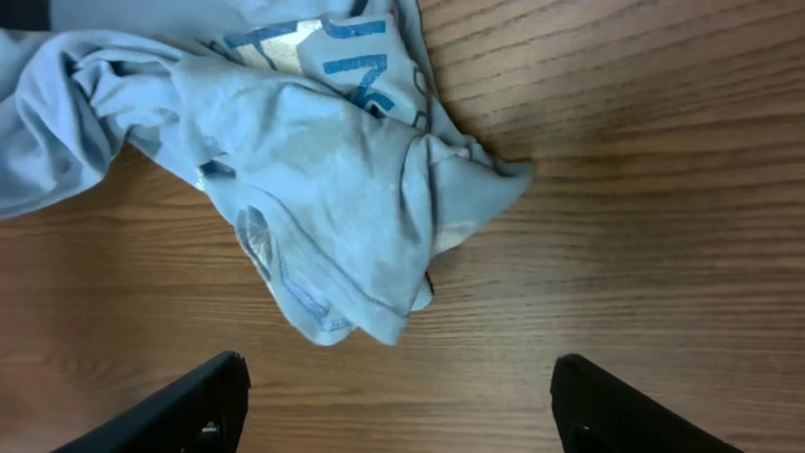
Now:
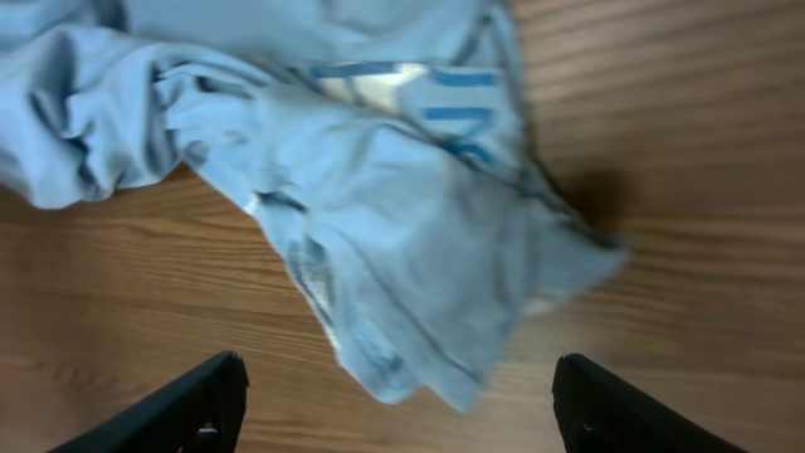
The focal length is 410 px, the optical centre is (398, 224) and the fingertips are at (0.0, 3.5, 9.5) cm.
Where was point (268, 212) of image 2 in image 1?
[213, 184]
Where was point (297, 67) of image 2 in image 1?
[215, 39]
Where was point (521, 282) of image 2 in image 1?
[426, 218]
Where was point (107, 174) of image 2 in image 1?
[51, 171]
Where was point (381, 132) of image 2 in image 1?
[285, 91]
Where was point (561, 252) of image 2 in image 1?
[463, 185]
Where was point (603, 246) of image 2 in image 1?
[501, 175]
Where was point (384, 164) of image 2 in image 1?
[292, 121]
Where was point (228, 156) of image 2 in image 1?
[169, 135]
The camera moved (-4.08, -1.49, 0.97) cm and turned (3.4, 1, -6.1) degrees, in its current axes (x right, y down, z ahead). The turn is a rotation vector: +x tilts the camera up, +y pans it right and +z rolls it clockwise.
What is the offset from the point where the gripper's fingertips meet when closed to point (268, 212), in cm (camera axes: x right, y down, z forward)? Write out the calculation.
In image 1: (213, 184)
Lens distortion: small
Corrected for the turn = (213, 184) rotated by (-3.4, -1, 6.1) degrees = (209, 188)
Parallax in x = 209 - 268 = -59 px
Pixels from centre = 209 - 398 = -189 px
Depth = (focal length * move right - pixels from centre * move ahead) / parallax = (410 * (-4.08) - (-189) * 0.97) / (-59) = (-1672.8 - (-183.33)) / (-59) = -1489.47 / (-59) = 25.2 cm
Right of the camera = (x - centre x) * depth / focal length = (268 - 398) * 25.2 / 410 = -8.0 cm
Down from the camera = (y - centre y) * depth / focal length = (212 - 224) * 25.2 / 410 = -0.7 cm
Offset = (right, down, depth) - fingertips = (-8.0, -0.7, 25.2) - (0.0, 3.5, 9.5) = (-8.0, -4.2, 15.7) cm
Would the fingertips close on that exact spot? no
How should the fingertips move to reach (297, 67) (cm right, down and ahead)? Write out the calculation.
In image 1: (215, 39)
Lens distortion: small
Corrected for the turn = (215, 39) rotated by (-3.4, -1, 6.1) degrees = (230, 48)
Parallax in x = 230 - 297 = -67 px
Pixels from centre = 230 - 398 = -168 px
Depth = (focal length * move right - pixels from centre * move ahead) / parallax = (410 * (-4.08) - (-168) * 0.97) / (-67) = (-1672.8 - (-162.96)) / (-67) = -1509.84 / (-67) = 22.5 cm
Right of the camera = (x - centre x) * depth / focal length = (297 - 398) * 22.5 / 410 = -5.5 cm
Down from the camera = (y - centre y) * depth / focal length = (67 - 224) * 22.5 / 410 = -8.6 cm
Offset = (right, down, depth) - fingertips = (-5.5, -8.6, 22.5) - (0.0, 3.5, 9.5) = (-5.5, -12.1, 13.0) cm
Would the fingertips close on that exact spot? no
